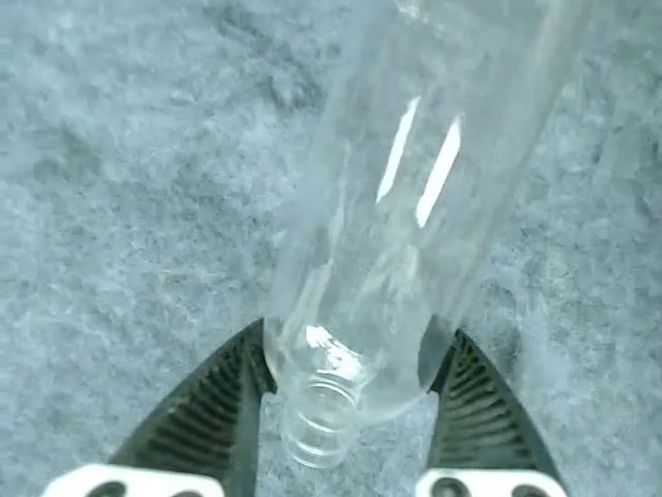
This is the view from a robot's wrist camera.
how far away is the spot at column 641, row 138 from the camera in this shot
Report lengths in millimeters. I'd estimate 187 millimeters.
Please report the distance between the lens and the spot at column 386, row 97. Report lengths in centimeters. About 17.1 centimeters from the camera.
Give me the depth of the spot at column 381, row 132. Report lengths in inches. Estimated at 6.6 inches.
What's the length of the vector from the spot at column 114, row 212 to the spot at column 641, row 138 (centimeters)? About 20.7 centimeters, straight-line.
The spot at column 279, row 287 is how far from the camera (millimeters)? Around 170 millimeters.
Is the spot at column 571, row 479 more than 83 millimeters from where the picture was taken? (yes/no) yes
